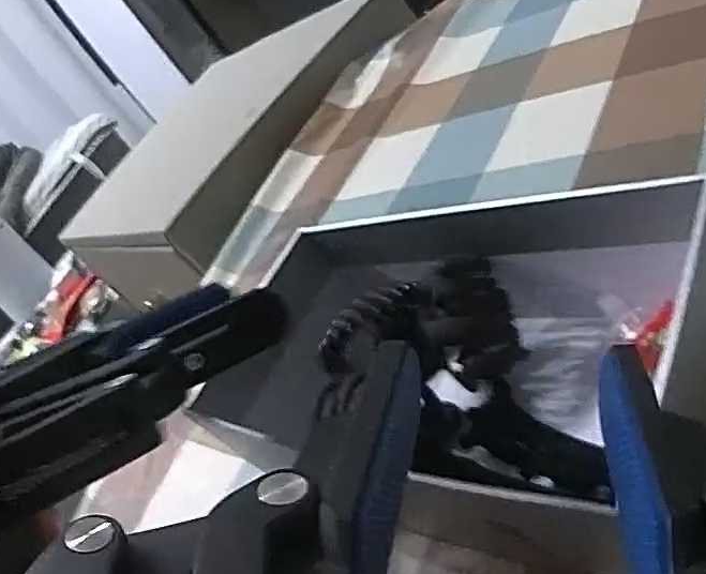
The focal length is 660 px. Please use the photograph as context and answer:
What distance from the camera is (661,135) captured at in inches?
10.97

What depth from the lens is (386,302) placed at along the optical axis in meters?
0.23

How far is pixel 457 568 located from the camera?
0.21 metres

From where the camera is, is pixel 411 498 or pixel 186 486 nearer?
pixel 411 498

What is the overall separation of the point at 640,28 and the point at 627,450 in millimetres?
351

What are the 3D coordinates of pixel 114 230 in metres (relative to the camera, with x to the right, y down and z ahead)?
(-0.243, -0.049, 0.635)

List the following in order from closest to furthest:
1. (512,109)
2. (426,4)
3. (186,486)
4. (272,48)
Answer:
(186,486) → (512,109) → (272,48) → (426,4)

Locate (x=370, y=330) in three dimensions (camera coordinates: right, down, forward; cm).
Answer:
(0.6, 1.5, 23.0)

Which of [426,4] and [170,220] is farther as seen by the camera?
[426,4]

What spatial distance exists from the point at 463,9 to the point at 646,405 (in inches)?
21.00

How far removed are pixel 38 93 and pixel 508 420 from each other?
352.3 cm

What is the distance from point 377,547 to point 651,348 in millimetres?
146

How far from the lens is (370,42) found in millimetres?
621

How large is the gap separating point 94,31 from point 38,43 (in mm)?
418

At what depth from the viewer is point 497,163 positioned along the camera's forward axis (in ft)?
1.17

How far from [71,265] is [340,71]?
0.81 meters

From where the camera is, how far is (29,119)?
3.09 meters

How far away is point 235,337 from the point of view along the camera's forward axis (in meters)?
0.20

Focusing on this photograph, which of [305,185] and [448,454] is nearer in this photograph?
[448,454]

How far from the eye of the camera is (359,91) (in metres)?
0.56

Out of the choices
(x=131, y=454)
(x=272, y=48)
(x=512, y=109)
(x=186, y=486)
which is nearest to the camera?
(x=131, y=454)

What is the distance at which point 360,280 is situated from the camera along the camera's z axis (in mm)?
296

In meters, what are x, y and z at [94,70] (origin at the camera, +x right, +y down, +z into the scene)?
(-1.445, -1.088, 3.249)
